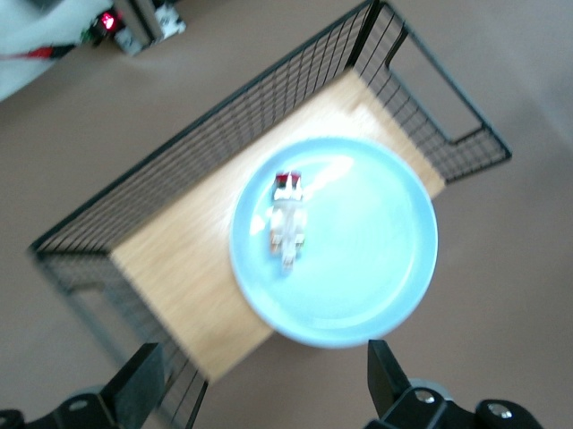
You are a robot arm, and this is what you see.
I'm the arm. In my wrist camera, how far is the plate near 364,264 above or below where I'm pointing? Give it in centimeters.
up by 0.7

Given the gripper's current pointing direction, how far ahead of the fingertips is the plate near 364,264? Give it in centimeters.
15.3

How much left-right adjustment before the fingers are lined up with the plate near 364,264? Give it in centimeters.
right by 7.9

